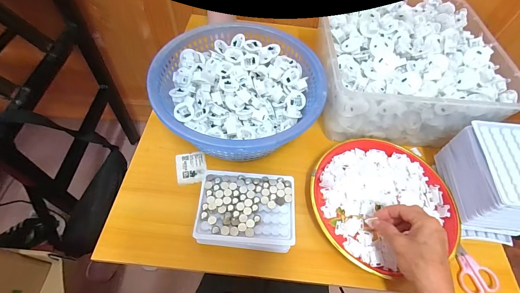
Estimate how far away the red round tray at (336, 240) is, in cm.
42.0
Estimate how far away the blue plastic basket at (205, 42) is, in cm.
47.2
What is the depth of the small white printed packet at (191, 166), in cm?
44.7
